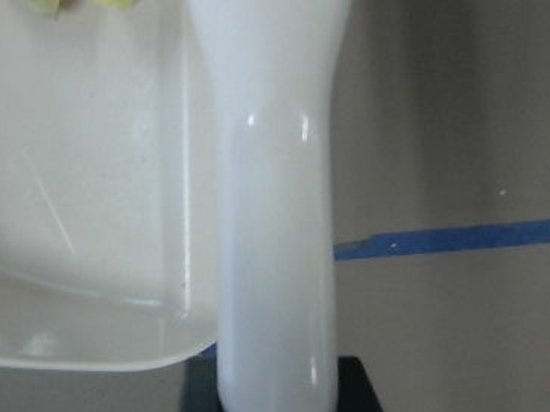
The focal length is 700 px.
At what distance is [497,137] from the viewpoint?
284 mm

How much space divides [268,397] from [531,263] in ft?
0.639

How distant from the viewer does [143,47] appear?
0.265 m

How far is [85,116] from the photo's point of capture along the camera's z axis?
272 millimetres

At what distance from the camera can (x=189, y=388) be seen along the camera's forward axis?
0.145 m

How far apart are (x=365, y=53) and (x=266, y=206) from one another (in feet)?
0.525

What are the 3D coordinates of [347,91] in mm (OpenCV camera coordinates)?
(29, -45, 280)

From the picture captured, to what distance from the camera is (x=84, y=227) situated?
284 millimetres

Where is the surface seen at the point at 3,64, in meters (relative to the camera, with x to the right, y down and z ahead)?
(-0.106, -0.055, 0.266)

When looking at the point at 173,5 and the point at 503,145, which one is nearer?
the point at 173,5

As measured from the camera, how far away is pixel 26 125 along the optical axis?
10.73 inches

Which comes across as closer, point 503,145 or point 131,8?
point 131,8

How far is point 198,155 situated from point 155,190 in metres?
0.023

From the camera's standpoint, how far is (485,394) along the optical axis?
0.312 metres

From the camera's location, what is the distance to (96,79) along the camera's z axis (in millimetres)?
268

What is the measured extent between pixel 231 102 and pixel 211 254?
158 mm

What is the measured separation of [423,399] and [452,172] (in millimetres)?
99

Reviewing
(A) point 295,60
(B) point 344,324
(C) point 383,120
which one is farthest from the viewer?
(B) point 344,324

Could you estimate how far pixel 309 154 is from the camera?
133 mm

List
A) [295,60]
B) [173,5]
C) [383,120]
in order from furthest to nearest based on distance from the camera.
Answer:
1. [383,120]
2. [173,5]
3. [295,60]

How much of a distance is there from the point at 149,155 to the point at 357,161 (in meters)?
0.084

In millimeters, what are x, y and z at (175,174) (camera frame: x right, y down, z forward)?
(-40, -13, 278)

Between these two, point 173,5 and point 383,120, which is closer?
point 173,5
